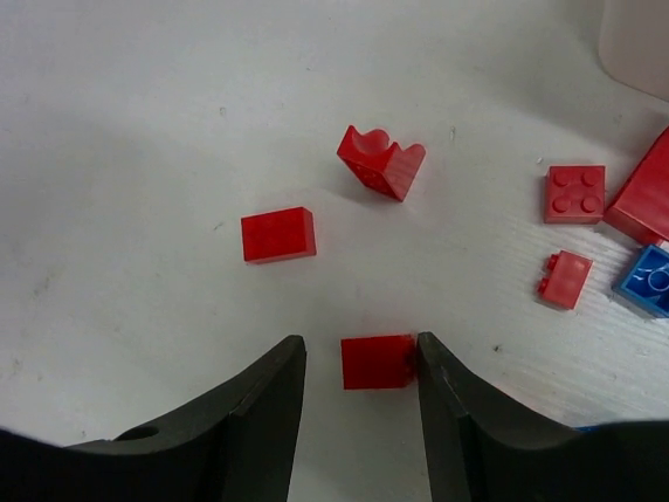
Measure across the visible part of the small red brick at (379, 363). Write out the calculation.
Real size ≈ 1.6 cm
Endpoints: (378, 336), (380, 389)
Size in pixels = √((380 − 378)² + (389 − 336)²) = 53 px
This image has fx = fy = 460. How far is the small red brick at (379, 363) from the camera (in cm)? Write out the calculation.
Depth = focal length × real size / size in pixels = 460 × 1.6 / 53 = 13.9 cm
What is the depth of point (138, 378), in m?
0.18
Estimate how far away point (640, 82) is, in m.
0.14
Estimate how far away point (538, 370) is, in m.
0.14
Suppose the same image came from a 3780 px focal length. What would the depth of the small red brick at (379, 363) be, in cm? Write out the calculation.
Depth = focal length × real size / size in pixels = 3780 × 1.6 / 53 = 114.1 cm
